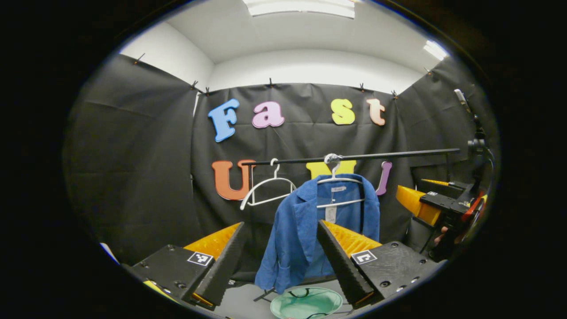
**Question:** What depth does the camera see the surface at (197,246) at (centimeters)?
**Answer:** 8.2

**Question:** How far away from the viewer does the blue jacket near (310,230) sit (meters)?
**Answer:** 0.352

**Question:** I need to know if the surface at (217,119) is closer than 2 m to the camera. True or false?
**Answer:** True

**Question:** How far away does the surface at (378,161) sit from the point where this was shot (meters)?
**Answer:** 0.873

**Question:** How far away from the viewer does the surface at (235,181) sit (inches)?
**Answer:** 34.5

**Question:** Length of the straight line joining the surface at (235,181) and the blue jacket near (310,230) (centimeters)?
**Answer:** 65.3

